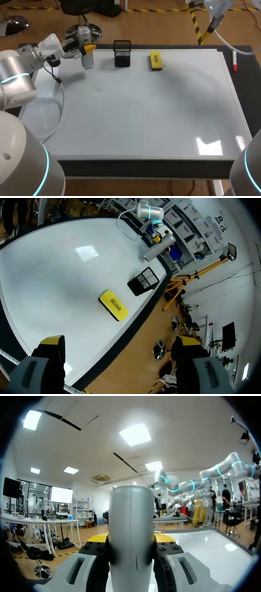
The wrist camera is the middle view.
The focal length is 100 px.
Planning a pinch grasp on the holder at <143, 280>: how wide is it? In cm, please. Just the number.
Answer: 7.1
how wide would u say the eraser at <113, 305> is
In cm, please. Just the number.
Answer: 5.3
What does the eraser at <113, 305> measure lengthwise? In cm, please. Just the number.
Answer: 11.5
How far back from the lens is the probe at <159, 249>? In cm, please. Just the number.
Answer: 39.5
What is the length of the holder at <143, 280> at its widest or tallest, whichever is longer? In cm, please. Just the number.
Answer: 12.3
